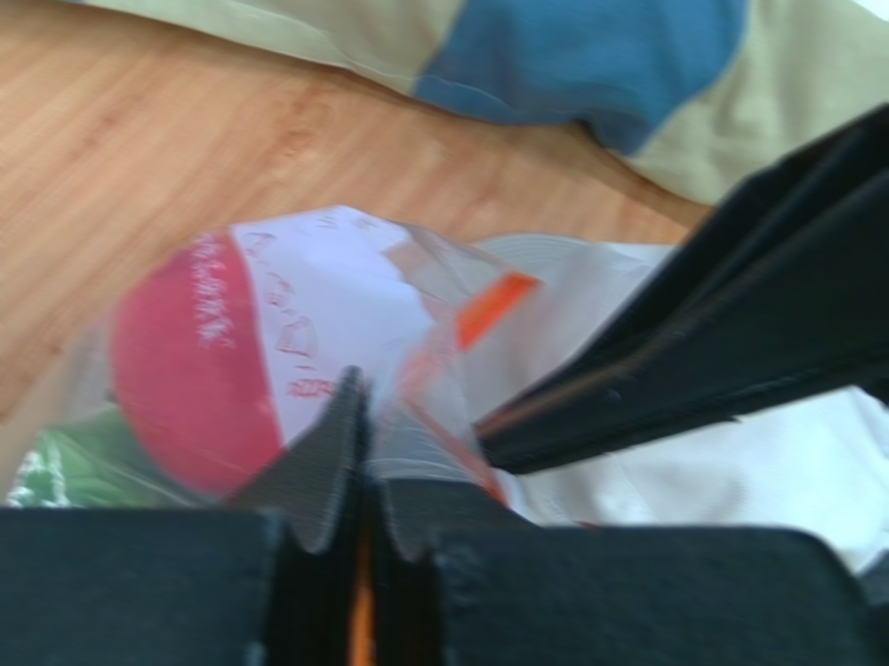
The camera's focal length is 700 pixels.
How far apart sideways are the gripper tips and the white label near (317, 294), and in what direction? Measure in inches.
For the white label near (317, 294): 0.5 in to the left.
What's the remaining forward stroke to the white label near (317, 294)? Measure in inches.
Around 1.0 in forward.
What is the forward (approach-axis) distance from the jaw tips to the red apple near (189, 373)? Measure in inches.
0.6 in from the fingertips.
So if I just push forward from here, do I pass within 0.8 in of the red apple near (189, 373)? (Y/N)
N
